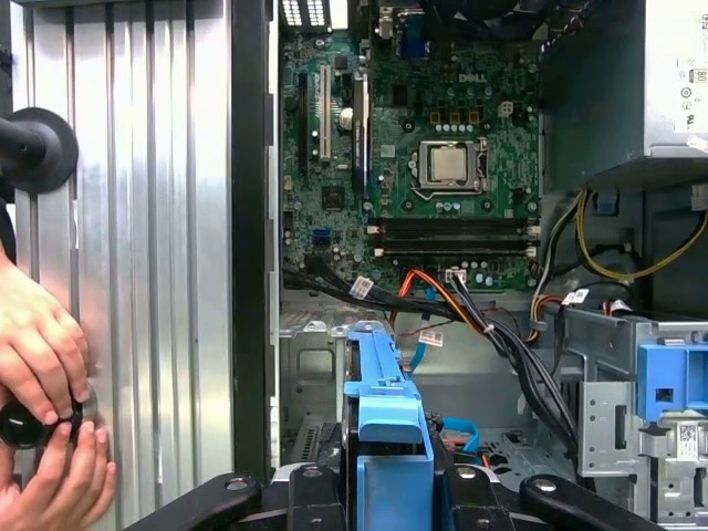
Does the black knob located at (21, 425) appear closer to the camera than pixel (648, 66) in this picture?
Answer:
No
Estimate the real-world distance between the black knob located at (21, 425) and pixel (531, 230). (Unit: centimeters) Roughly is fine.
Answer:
Approximately 49 cm
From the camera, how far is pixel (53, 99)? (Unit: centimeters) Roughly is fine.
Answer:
Approximately 43 cm
